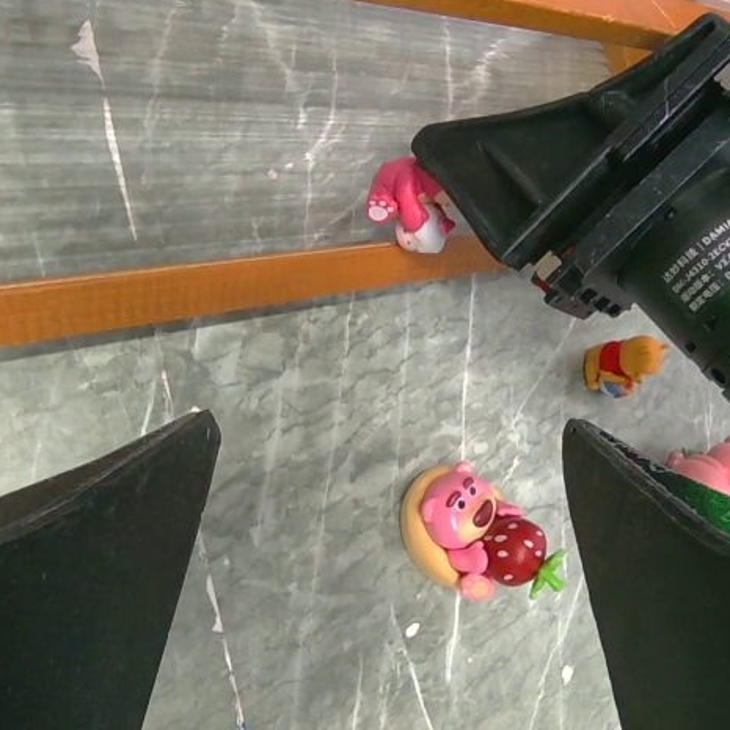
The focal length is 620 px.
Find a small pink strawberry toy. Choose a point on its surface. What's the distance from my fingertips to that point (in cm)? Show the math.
Where the fingertips would meet: pixel (386, 430), depth ≈ 14.9 cm
Small pink strawberry toy: pixel (404, 192), depth ≈ 27.0 cm
Forward = object depth − fingertip depth = 27.0 − 14.9 = 12.1 cm
Right of the fingertips ≈ 0.3 cm
Down from the fingertips ≈ -9.0 cm
Straight-line distance = √(forward² + right² + down²) = √(12.1² + 0.3² + (-9.0)²) = 15.1 cm
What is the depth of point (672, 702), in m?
0.085
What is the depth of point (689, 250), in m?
0.198
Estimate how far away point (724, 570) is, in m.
0.071
